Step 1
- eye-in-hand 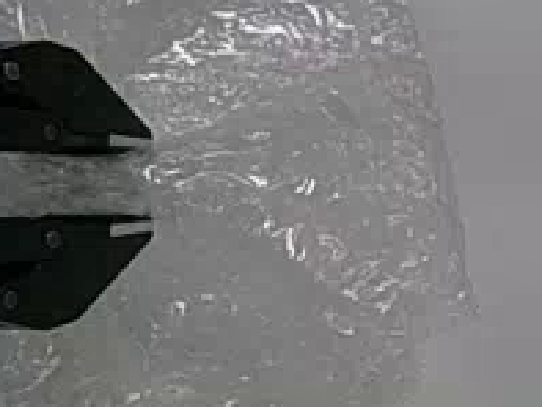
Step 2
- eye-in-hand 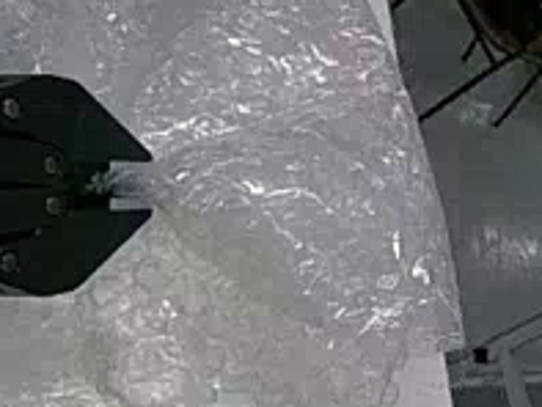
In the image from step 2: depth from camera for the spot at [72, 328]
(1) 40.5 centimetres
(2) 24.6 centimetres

(1) 40.5 centimetres

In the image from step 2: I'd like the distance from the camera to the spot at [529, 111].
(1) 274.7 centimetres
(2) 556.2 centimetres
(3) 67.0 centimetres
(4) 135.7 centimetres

(1) 274.7 centimetres

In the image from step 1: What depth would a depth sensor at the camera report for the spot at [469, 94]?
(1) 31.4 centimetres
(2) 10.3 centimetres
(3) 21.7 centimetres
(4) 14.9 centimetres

(1) 31.4 centimetres

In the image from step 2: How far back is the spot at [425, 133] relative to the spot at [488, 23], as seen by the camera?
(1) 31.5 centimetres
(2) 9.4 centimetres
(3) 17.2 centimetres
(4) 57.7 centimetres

(1) 31.5 centimetres

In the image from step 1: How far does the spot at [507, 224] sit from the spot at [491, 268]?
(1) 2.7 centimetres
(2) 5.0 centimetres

(1) 2.7 centimetres

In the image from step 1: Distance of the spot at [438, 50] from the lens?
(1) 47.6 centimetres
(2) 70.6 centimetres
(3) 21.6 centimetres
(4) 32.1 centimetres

(4) 32.1 centimetres

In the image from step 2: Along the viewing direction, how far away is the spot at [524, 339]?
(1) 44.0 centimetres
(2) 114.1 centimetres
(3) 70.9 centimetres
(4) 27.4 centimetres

(2) 114.1 centimetres

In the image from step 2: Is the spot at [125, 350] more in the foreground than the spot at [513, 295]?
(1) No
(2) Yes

(2) Yes

